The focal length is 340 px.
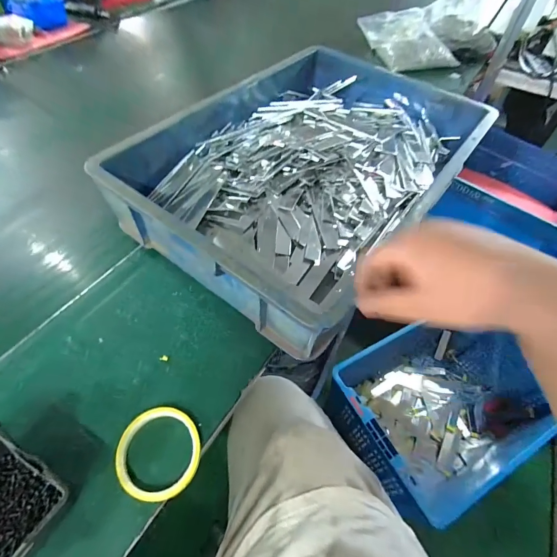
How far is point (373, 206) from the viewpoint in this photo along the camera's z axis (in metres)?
0.577

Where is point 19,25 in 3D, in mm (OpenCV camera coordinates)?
(-768, -749, 1002)

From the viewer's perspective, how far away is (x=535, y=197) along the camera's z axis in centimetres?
121.6

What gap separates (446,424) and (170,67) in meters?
1.497

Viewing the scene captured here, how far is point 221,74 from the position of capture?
4.017 feet

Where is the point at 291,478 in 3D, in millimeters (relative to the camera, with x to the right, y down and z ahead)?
(18, 281, 476)

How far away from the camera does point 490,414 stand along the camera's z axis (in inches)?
44.83

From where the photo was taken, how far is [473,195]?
3.345 ft

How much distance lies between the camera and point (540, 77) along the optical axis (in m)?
1.068

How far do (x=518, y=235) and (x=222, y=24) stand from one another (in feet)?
4.036

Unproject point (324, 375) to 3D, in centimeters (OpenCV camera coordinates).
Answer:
(15.1, 31.6, 110.2)

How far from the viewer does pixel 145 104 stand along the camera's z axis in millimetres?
1060

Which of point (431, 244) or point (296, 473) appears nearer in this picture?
point (431, 244)

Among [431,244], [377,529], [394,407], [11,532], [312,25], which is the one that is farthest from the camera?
[312,25]

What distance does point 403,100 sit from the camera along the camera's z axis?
0.704 m

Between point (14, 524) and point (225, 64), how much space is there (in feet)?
4.466

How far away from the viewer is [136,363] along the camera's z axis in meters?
0.447

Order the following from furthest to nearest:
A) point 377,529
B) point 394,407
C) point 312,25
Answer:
point 312,25 → point 394,407 → point 377,529

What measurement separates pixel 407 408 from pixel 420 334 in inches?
10.52

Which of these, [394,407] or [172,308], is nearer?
[172,308]

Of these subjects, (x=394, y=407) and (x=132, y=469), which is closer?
(x=132, y=469)

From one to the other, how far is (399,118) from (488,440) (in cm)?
104.8

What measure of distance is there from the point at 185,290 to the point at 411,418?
3.079 feet
